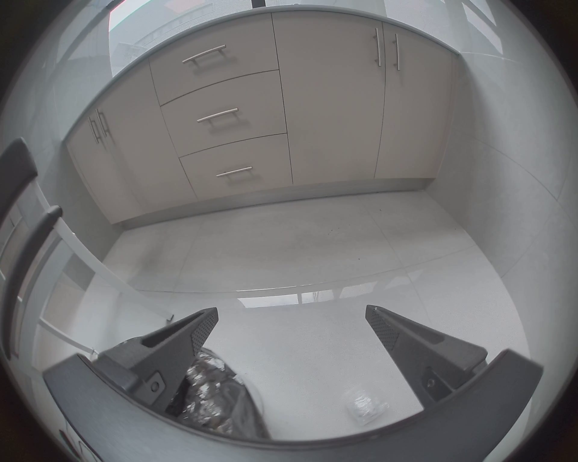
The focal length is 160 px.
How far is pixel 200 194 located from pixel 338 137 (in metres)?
0.634

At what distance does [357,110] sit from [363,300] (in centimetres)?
63.1

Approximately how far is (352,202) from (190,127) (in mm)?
769

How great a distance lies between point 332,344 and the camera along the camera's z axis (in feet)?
1.039

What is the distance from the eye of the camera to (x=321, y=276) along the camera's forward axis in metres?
0.462

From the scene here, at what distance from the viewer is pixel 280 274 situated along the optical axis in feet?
1.585

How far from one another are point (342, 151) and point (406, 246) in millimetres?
441

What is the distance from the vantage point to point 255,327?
36.6cm

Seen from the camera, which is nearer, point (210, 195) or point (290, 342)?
point (290, 342)

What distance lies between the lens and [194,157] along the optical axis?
1.717 ft

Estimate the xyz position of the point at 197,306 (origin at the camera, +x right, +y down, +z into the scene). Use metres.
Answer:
(-0.286, 0.234, 0.416)

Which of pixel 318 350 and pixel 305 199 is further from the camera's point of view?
pixel 305 199

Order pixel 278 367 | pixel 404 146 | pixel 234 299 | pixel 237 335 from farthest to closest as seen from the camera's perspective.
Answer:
pixel 404 146, pixel 234 299, pixel 237 335, pixel 278 367

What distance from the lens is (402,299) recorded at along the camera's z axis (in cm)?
36.6

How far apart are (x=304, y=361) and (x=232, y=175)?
0.670 metres

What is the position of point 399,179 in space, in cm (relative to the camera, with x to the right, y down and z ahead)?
(58.2, -27.3, 68.9)

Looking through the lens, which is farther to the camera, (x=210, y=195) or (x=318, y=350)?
(x=210, y=195)

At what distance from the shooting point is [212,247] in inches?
23.62

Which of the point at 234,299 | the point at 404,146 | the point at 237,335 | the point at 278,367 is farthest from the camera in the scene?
the point at 404,146

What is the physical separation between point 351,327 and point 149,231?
1098 mm

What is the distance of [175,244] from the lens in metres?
0.639

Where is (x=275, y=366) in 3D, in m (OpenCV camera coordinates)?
(-0.031, 0.315, 0.292)

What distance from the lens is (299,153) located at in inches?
21.91
